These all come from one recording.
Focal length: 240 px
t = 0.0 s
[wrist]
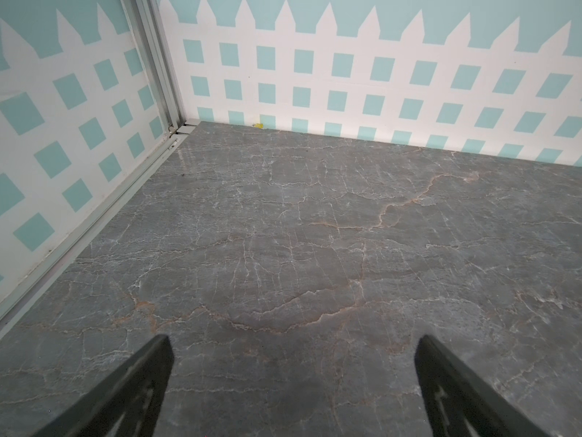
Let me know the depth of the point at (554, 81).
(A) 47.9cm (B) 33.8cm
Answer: B
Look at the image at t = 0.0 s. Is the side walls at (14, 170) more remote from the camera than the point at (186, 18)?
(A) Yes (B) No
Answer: B
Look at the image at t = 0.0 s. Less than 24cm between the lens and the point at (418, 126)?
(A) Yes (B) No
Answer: B
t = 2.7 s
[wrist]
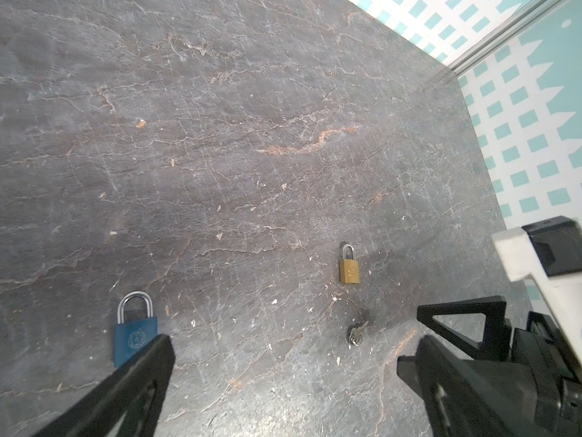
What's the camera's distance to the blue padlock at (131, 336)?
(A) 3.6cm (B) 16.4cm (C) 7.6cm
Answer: B
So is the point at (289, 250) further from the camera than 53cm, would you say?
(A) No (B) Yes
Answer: A
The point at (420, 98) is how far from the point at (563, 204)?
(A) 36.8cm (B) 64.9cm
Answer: A
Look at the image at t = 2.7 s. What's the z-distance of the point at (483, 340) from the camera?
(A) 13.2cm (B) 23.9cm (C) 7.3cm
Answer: B
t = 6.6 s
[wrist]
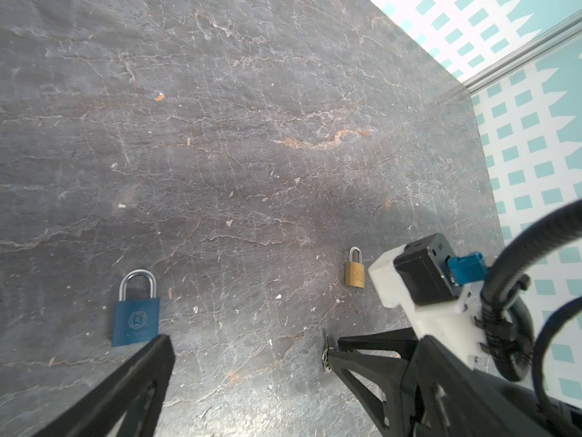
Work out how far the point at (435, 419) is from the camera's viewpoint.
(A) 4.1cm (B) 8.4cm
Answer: B
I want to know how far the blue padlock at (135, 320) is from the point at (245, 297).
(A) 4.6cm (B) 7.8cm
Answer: B
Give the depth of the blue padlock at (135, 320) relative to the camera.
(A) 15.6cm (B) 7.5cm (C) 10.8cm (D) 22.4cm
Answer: A
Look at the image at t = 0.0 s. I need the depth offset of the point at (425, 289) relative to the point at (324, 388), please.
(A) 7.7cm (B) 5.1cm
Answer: B
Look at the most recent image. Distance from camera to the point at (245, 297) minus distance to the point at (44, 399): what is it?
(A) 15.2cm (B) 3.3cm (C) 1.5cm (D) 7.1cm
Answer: D
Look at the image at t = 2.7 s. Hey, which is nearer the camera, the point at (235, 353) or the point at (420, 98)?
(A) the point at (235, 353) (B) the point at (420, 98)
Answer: A
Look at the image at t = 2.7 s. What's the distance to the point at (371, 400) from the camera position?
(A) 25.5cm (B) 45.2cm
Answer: A
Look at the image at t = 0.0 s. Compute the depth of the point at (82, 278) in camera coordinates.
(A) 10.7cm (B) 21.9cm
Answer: B
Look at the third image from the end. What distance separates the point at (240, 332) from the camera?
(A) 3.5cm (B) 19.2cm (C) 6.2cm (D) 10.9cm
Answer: B
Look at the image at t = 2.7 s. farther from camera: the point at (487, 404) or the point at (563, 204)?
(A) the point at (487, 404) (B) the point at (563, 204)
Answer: B
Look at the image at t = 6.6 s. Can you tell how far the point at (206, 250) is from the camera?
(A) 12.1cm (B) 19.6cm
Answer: B
